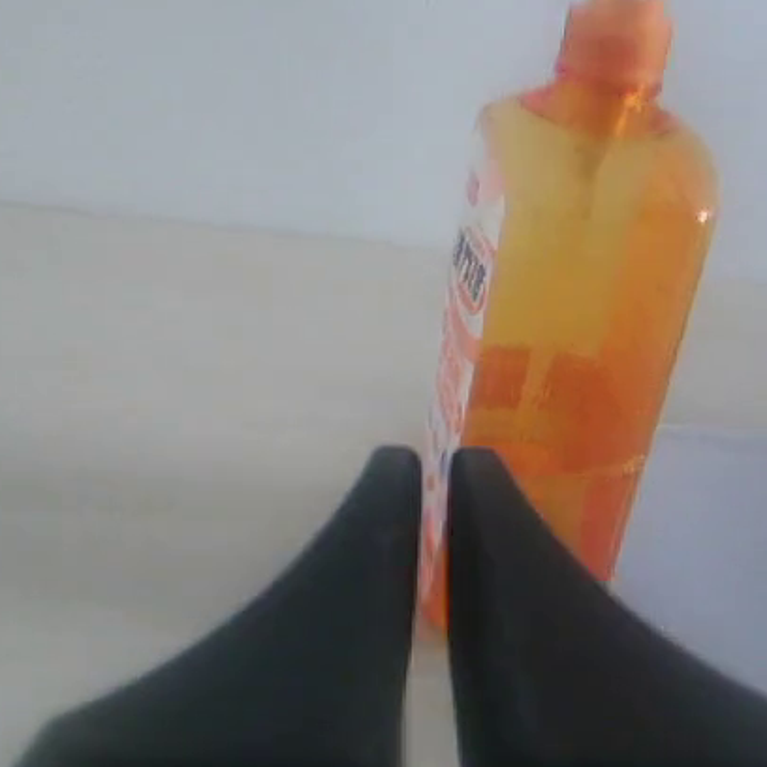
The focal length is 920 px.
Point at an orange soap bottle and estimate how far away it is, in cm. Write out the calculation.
Location: (576, 322)
Opposite edges: (455, 238), (696, 287)
Apparent span = √((696 - 455)² + (287 - 238)²) = 246 px
Actual span ≈ 8.9 cm
Depth = focal length × actual span / apparent span = 920 × 8.9 / 246 = 33.3 cm
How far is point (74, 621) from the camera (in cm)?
35.2
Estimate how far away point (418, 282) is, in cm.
65.2
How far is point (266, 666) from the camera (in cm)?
6.6
